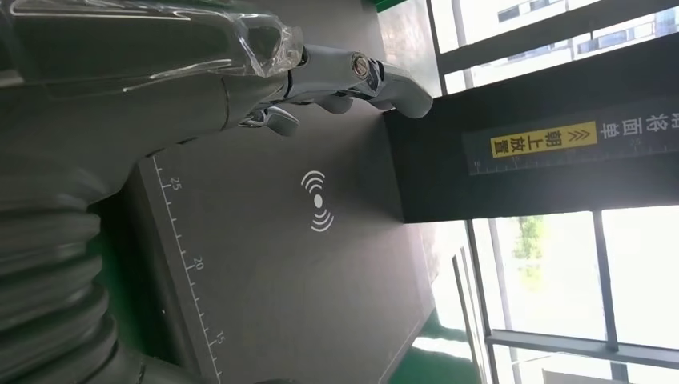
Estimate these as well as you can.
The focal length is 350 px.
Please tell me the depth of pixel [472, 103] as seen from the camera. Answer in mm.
378mm

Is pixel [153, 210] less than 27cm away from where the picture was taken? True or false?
true

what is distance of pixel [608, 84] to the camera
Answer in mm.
310mm

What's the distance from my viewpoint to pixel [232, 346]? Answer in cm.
22.1cm

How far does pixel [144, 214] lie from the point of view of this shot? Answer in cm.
18.4cm

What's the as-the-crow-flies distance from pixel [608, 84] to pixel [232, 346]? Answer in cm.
37.9cm

